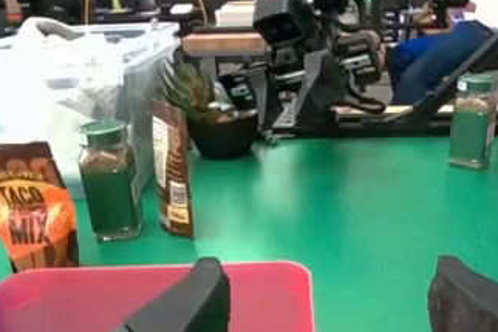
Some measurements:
Operator: Would a gripper entering from the left border of the photo reach the reddish-brown packet located at (10, 172) sooner than one entering from the right border?
Robot: Yes.
Operator: Moving from the reddish-brown packet located at (10, 172) to the dark green jar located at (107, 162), does the horizontal pixel coordinate increase?
Robot: Yes.
Operator: If the dark green jar were pushed to the left in the image, would it end up nearer the photo's centre?
Robot: No.
